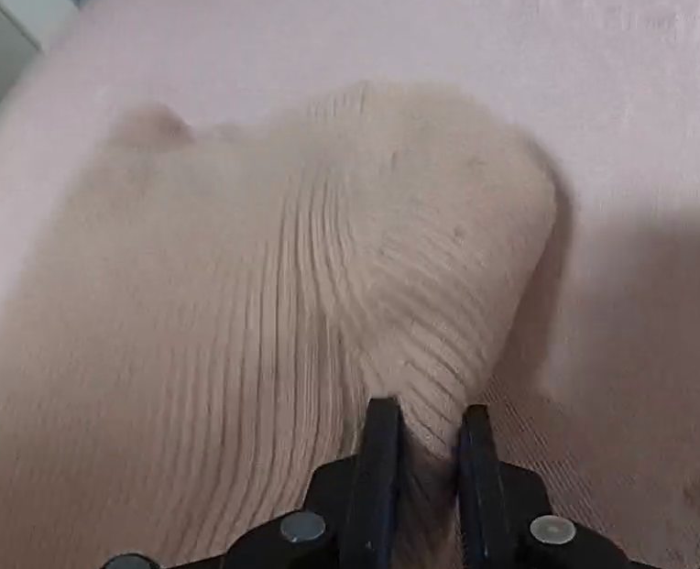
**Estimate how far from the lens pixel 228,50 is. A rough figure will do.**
Depth: 44 cm.

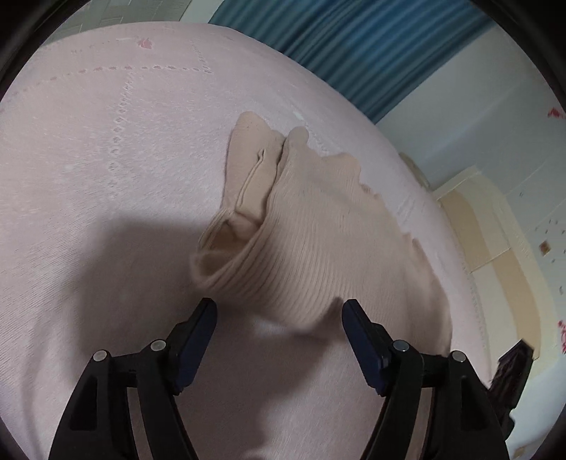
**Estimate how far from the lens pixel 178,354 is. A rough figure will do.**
Depth: 7 cm.

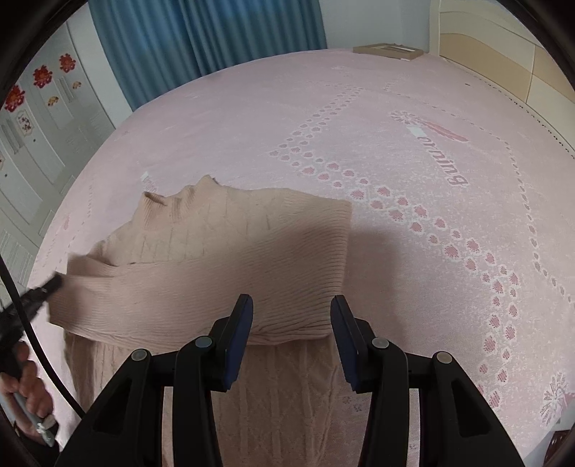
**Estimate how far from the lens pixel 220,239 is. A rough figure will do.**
Depth: 23 cm.

